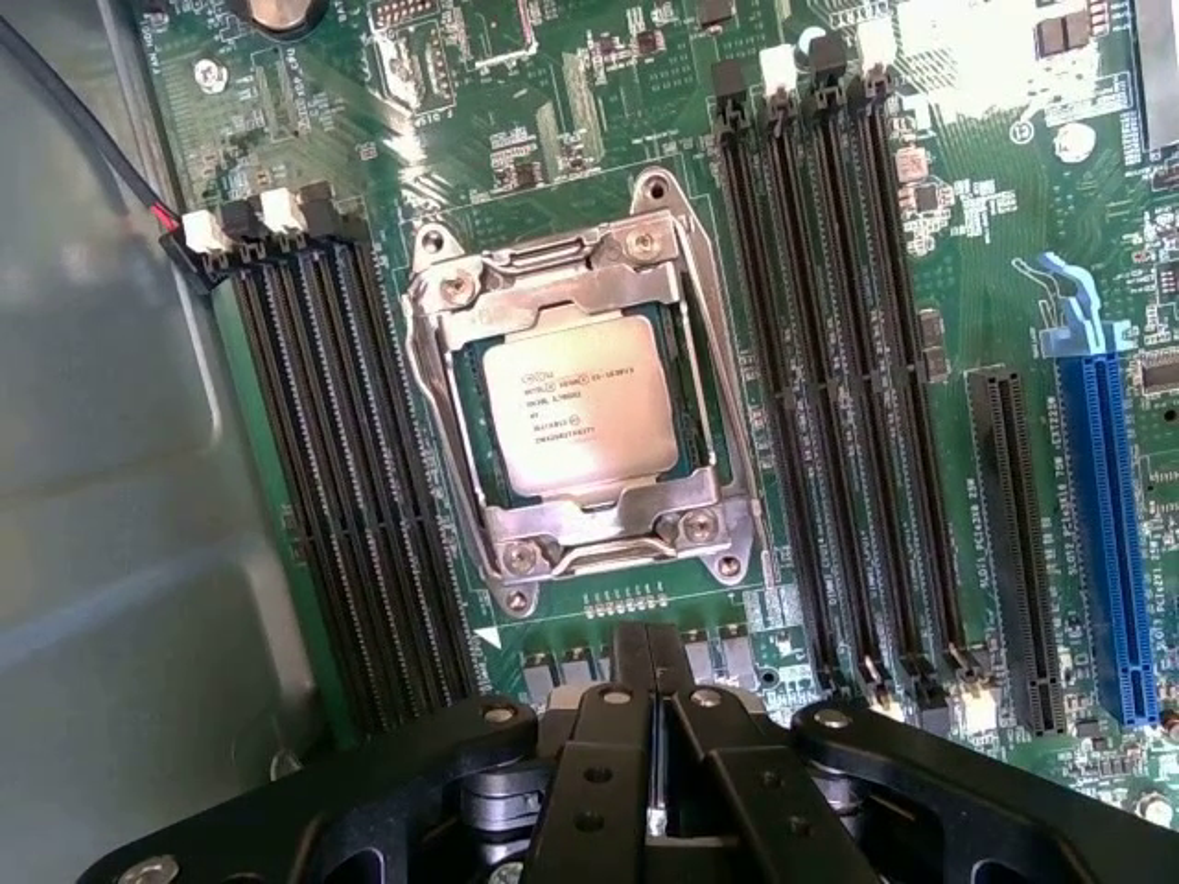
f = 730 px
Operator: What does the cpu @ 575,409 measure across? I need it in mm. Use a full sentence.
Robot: The cpu @ 575,409 is roughly 44 mm across.
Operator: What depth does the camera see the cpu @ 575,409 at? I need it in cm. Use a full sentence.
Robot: Along the camera's viewing axis, the cpu @ 575,409 is 17.7 cm out.
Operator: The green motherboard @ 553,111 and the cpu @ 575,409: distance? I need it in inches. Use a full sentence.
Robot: The estimated distance from the cpu @ 575,409 to the green motherboard @ 553,111 is 2.9 in.
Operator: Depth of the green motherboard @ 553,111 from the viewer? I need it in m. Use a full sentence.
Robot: The green motherboard @ 553,111 sits 0.175 m from the camera.
